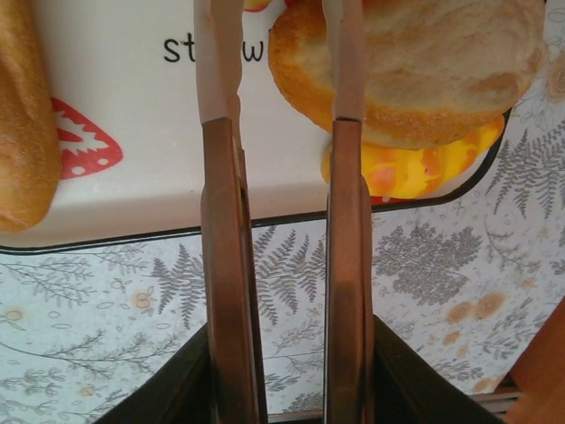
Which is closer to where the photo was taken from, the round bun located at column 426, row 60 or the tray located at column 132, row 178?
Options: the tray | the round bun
the round bun
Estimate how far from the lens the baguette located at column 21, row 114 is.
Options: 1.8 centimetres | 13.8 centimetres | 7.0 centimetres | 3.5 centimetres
13.8 centimetres
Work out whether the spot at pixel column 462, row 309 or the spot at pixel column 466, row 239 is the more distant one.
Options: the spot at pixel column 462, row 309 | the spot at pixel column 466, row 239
the spot at pixel column 462, row 309
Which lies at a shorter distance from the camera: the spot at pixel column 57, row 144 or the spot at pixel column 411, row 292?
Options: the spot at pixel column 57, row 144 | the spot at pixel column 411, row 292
the spot at pixel column 57, row 144
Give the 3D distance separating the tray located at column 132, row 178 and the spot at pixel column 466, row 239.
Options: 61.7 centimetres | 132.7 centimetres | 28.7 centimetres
28.7 centimetres
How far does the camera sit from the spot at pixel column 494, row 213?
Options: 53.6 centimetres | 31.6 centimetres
31.6 centimetres
